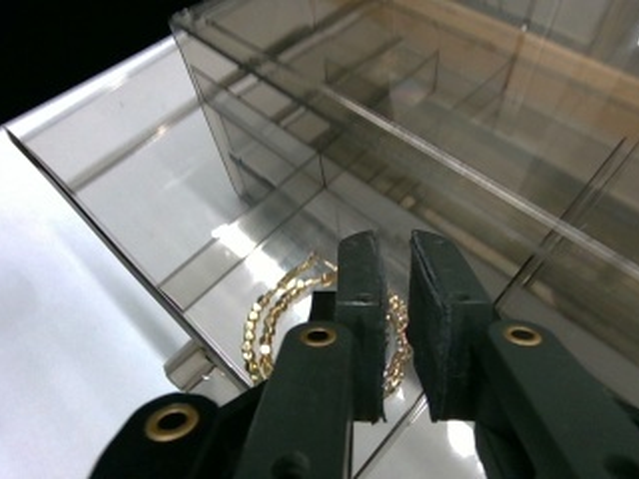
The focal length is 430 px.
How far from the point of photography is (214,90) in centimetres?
17.4

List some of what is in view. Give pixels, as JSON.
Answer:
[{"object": "pulled-out drawer", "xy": [132, 188]}, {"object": "gold bead chain", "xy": [272, 320]}]

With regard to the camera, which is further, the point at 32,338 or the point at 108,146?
the point at 32,338

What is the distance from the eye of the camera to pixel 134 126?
17.9cm

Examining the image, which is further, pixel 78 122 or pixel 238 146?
pixel 238 146

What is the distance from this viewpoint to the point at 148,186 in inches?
10.31

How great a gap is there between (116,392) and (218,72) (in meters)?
0.14

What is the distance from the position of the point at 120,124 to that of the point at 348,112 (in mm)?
98

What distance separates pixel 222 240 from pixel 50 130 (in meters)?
0.10

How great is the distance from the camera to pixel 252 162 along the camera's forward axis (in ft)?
0.64

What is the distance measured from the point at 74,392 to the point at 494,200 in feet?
0.63

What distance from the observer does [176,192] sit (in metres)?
0.26

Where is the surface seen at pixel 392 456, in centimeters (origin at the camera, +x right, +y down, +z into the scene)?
(2.9, 8.5, 16.8)

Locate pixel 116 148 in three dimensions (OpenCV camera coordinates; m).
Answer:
(-0.080, -0.036, 0.177)

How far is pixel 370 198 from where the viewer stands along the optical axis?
146 mm

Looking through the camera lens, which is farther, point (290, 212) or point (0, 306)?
point (0, 306)

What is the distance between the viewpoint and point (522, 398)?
2.14 inches

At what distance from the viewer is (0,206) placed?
26.5 centimetres
